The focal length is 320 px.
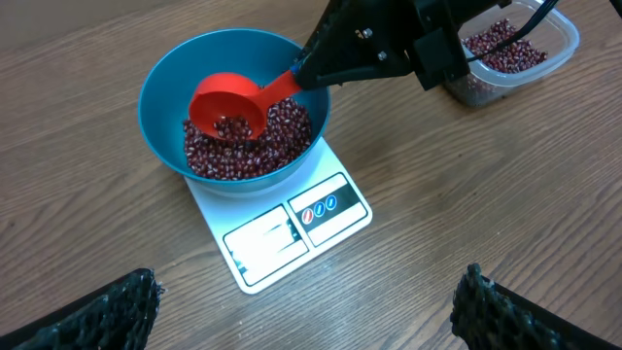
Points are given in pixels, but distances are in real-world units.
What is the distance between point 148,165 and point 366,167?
0.251 m

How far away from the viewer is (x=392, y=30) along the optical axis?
19.0 centimetres

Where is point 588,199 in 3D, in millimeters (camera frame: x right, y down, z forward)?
(326, 28, 369)

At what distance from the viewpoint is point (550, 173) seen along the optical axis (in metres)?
0.381

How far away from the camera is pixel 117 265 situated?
30.9cm

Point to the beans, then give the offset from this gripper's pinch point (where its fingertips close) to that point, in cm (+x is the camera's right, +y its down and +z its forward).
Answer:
(282, 136), offset (-2.9, -7.3, 21.9)

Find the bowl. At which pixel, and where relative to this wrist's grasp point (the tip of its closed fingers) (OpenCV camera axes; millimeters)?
(155, 87), offset (-142, -114, 192)

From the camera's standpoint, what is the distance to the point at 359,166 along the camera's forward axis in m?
0.371

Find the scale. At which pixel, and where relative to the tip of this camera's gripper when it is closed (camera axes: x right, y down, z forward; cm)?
[282, 233], offset (-2.9, 2.4, 21.8)

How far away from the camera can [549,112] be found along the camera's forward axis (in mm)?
421

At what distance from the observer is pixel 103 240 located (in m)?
0.318

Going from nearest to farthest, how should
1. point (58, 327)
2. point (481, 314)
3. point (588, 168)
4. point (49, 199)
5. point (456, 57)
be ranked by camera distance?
point (58, 327), point (481, 314), point (456, 57), point (49, 199), point (588, 168)

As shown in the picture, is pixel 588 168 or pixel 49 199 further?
pixel 588 168

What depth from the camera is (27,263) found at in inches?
12.00

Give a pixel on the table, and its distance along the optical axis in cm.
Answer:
(486,194), 36.4 cm

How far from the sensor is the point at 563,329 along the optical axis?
0.204ft

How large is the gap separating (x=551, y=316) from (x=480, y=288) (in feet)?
0.067

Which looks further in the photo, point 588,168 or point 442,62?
point 588,168

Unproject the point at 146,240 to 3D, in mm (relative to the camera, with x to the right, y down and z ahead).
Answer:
(-170, 66, 321)

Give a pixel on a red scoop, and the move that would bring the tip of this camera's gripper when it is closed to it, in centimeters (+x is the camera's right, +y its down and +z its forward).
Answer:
(228,107), offset (-6.8, -9.0, 16.6)

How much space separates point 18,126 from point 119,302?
427 mm
